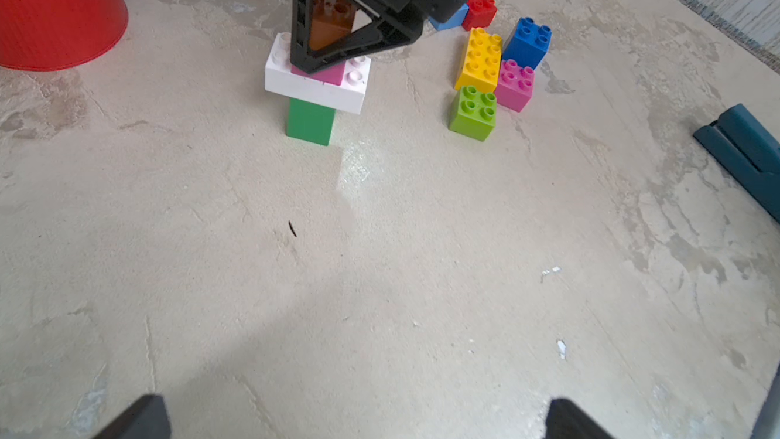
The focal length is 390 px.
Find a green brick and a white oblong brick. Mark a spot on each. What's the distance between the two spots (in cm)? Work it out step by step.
Green brick: at (309, 124), depth ≈ 27.6 cm
White oblong brick: at (315, 88), depth ≈ 24.9 cm
Gap across the image ≈ 1.9 cm
Depth gap = 27.6 − 24.9 = 2.7 cm
Total distance = √(gap across the image² + depth gap²) = √(1.9² + 2.7²) = 3.3 cm
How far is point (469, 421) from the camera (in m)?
0.218
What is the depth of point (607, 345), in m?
0.259
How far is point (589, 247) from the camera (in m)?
0.296
